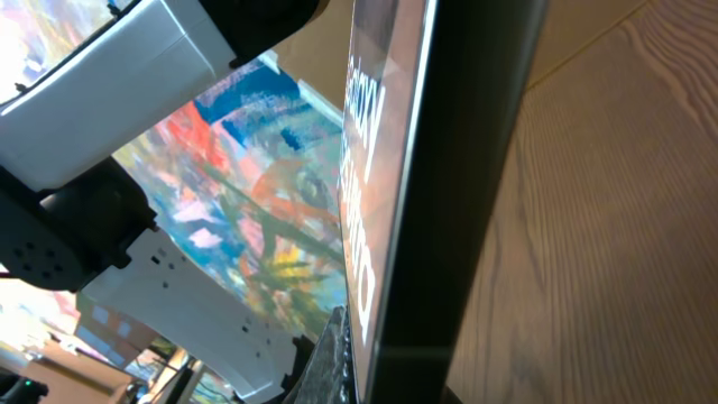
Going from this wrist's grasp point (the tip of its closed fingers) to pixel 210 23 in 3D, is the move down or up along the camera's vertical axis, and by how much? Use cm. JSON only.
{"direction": "up", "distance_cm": 12.7}

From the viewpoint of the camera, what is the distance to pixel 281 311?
1.531 m

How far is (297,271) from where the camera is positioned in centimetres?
130.2

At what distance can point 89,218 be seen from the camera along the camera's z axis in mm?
274

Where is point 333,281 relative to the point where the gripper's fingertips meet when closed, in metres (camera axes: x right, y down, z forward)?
(-0.077, 0.250, 1.189)

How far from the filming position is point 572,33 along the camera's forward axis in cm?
60.0

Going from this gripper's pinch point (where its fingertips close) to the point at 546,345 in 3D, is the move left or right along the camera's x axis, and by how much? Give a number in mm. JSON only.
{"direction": "right", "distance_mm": 181}

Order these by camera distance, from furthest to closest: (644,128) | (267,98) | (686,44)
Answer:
(267,98)
(686,44)
(644,128)

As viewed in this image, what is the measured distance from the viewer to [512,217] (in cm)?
49.2

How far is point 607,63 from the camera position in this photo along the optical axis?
53.0cm

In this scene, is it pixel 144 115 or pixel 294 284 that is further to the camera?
pixel 294 284

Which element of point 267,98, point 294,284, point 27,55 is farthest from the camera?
point 294,284

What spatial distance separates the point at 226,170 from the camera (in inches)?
41.16

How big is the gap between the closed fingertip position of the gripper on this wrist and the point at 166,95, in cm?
19.0

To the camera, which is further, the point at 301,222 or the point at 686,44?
the point at 301,222

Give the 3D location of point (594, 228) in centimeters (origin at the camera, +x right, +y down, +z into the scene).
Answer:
(25.0, 3.0, 37.9)

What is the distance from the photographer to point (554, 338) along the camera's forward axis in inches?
13.38

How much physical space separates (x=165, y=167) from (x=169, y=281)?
91.3 centimetres

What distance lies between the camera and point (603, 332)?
309mm

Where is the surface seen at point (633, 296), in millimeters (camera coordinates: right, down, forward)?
(236, 82, 307)

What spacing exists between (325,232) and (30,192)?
0.886m

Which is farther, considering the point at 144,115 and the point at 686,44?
the point at 686,44

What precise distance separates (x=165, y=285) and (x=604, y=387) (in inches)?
14.45

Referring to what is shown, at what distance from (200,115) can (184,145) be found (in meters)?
0.134

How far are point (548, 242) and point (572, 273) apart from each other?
0.055 metres

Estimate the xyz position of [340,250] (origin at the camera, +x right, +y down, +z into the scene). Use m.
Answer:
(-0.048, 0.160, 1.155)

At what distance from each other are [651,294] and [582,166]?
0.193 meters
